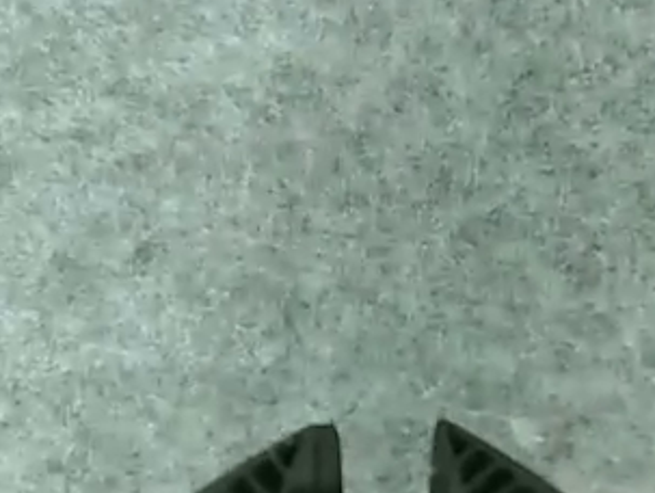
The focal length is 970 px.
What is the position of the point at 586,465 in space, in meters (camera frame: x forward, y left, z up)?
(0.188, -0.051, -0.043)

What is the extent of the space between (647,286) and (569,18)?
0.182ft

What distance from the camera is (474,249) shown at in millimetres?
189

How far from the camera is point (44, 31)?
186 millimetres

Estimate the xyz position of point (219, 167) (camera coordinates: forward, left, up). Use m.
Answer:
(0.186, 0.020, 0.015)

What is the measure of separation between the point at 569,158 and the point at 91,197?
0.092 metres

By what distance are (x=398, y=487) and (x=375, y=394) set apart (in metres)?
0.019

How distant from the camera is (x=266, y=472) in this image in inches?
4.76

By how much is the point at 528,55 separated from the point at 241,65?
0.056 meters

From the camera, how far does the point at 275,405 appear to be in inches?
7.26

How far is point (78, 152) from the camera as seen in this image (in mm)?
185

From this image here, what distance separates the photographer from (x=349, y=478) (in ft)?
0.606

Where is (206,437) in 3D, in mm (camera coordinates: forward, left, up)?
(183, 23, -36)

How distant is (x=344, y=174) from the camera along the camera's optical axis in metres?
0.188

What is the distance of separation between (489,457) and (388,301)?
67mm

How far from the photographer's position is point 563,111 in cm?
19.2

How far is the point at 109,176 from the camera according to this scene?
0.185 meters
